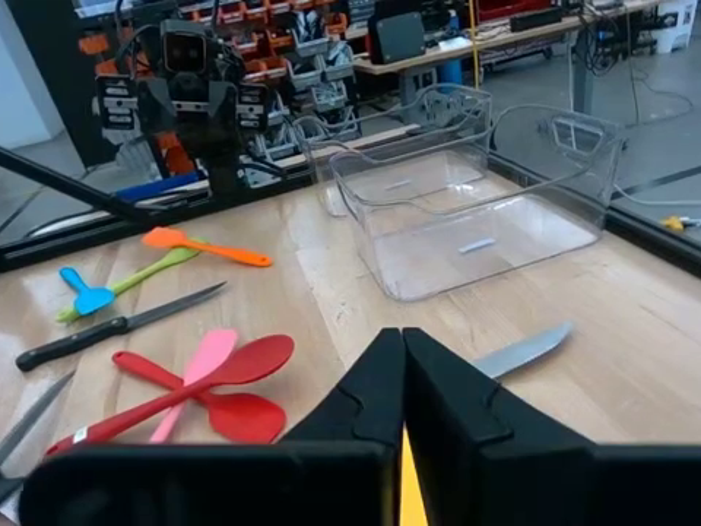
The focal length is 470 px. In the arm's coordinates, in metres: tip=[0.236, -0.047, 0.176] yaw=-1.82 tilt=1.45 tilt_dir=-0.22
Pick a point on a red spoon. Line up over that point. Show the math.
Red spoon: pixel (273, 345)
Going straight down, the gripper lands: below the image
Error right in the image ≈ -0.103 m
Error up in the image ≈ 0.212 m
Image right, in the arm's axes = (cos(yaw), sin(yaw)) = (cos(-1.82), sin(-1.82)) = (-0.247, -0.969)
Image up, in the arm's axes = (-sin(yaw), cos(yaw)) = (0.969, -0.247)
Move = error right · image right + error up · image up = -0.103 · (-0.247, -0.969) + 0.212 · (0.969, -0.247) = (0.231, 0.047) m
Goal = tip + move = (0.236, -0.047) + (0.231, 0.047) = (0.467, 0.000) m
Distance to move = √(0.231² + 0.047²) = 0.236 m
Lined up before the move (within 0.02 m)? 0.236 ≥ 0.02, so no
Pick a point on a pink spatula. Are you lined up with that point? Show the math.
Pink spatula: pixel (219, 342)
Going straight down, the gripper lands: below the image
Error right in the image ≈ -0.162 m
Error up in the image ≈ 0.249 m
Image right, in the arm's axes = (cos(yaw), sin(yaw)) = (cos(-1.82), sin(-1.82)) = (-0.247, -0.969)
Image up, in the arm's axes = (-sin(yaw), cos(yaw)) = (0.969, -0.247)
Move = error right · image right + error up · image up = -0.162 · (-0.247, -0.969) + 0.249 · (0.969, -0.247) = (0.281, 0.095) m
Goal = tip + move = (0.236, -0.047) + (0.281, 0.095) = (0.517, 0.048) m
Distance to move = √(0.281² + 0.095²) = 0.297 m
Lined up (within 0.02 m)? 0.297 ≥ 0.02, so no
